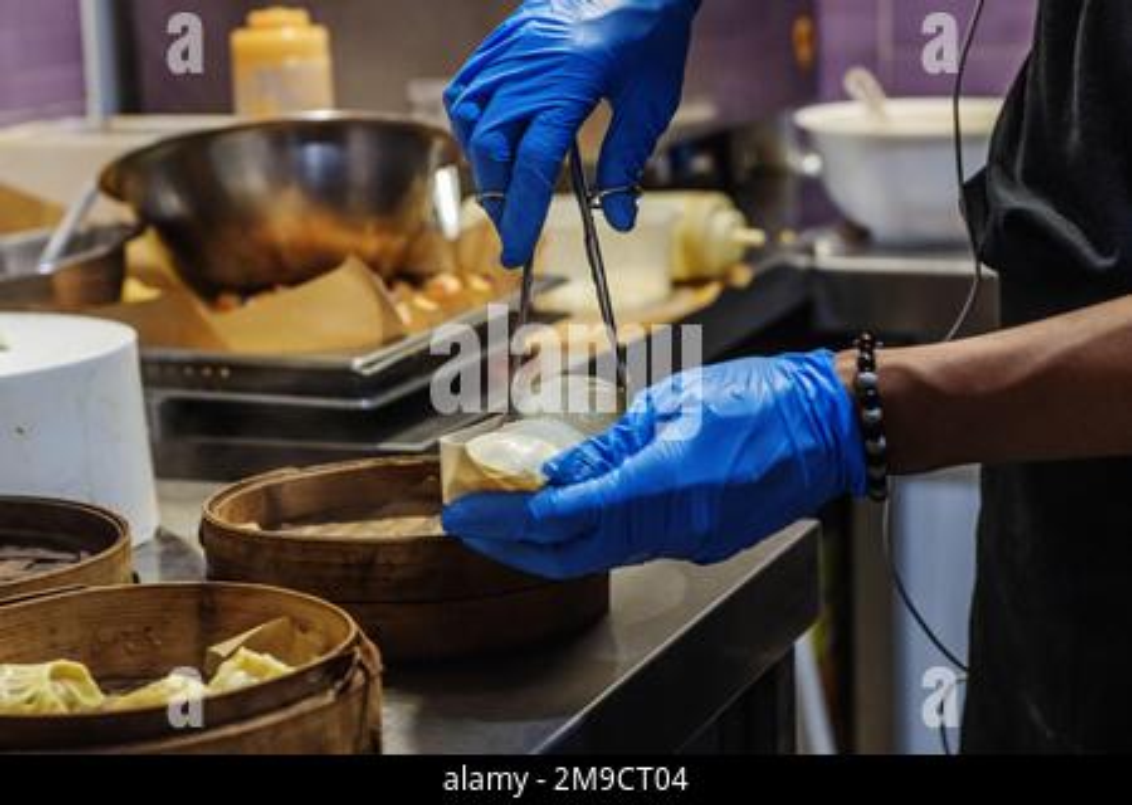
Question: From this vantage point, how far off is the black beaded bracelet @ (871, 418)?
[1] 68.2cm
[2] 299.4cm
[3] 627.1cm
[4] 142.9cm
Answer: [4]

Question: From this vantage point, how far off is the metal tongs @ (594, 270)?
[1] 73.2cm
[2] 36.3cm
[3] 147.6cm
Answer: [3]

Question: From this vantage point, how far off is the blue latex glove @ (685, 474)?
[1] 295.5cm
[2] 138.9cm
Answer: [2]

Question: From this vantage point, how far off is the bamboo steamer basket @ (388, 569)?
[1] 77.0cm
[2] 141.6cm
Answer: [2]

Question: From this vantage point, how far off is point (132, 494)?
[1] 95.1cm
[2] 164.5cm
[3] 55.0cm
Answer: [2]

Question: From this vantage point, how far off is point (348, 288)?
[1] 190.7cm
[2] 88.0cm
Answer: [1]

